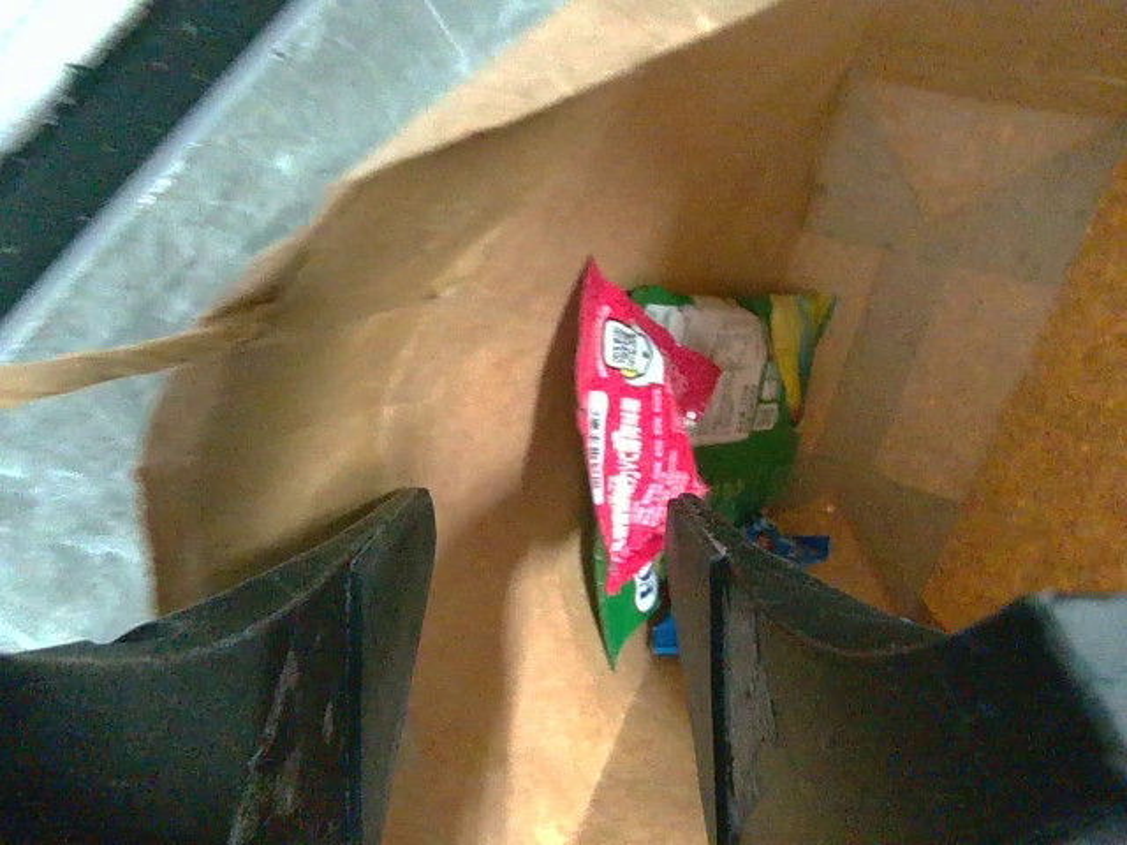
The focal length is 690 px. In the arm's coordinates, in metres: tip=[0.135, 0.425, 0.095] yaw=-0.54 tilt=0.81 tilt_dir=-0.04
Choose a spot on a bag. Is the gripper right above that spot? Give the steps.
Bag: at (393, 351)
Where the gripper would land: (474, 435)
Error right in the picture ≈ -0.024 m
Error up in the picture ≈ 0.034 m
Picture right, in the arm's axes = (cos(yaw), sin(yaw)) = (cos(-0.54), sin(-0.54)) = (0.858, -0.514)
Picture up, in the arm's axes = (-sin(yaw), cos(yaw)) = (0.514, 0.858)
Move = error right * picture right + error up * picture up = -0.024 * (0.858, -0.514) + 0.034 * (0.514, 0.858) = (-0.003, 0.042) m
Goal = tip + move = (0.135, 0.425) + (-0.003, 0.042) = (0.132, 0.467) m
Length of the move = sqrt((-0.003)^2 + 0.042^2) = 0.042 m
Lined up (within 0.02 m)? 0.042 >= 0.02, so no
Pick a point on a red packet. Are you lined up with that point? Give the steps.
Red packet: at (643, 382)
Where the gripper would land: (474, 435)
Error right in the picture ≈ 0.061 m
Error up in the picture ≈ -0.007 m, after correcting for the viewing angle (in raw pixels, the point is above the landing spot)
Picture right, in the arm's axes = (cos(yaw), sin(yaw)) = (cos(-0.54), sin(-0.54)) = (0.858, -0.514)
Picture up, in the arm's axes = (-sin(yaw), cos(yaw)) = (0.514, 0.858)
Move = error right * picture right + error up * picture up = 0.061 * (0.858, -0.514) + (-0.007) * (0.514, 0.858) = (0.049, -0.037) m
Goal = tip + move = (0.135, 0.425) + (0.049, -0.037) = (0.184, 0.388) m
Length of the move = sqrt(0.049^2 + (-0.037)^2) = 0.061 m
Lined up (within 0.02 m)? 0.061 >= 0.02, so no
